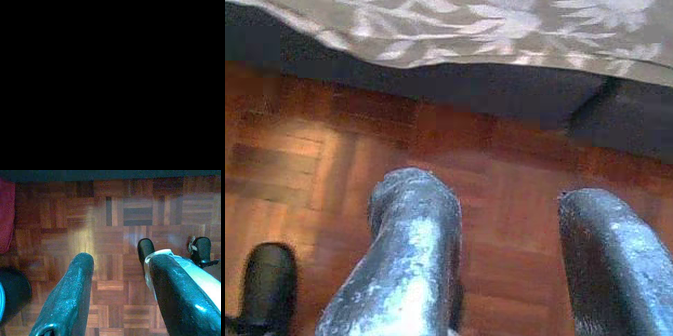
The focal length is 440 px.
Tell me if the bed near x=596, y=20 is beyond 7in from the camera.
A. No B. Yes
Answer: B
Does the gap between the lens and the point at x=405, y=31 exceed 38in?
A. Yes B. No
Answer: B
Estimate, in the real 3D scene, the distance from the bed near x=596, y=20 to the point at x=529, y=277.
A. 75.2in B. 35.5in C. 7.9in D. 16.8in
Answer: D
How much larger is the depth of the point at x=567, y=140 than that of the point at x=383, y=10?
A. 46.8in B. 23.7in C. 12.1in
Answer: C
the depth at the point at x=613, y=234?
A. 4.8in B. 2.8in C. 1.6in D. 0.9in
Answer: B
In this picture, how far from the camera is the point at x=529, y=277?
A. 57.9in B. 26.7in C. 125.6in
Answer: B
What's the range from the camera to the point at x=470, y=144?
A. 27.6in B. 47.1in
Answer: A
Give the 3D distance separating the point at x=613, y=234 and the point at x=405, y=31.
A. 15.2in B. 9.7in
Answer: A
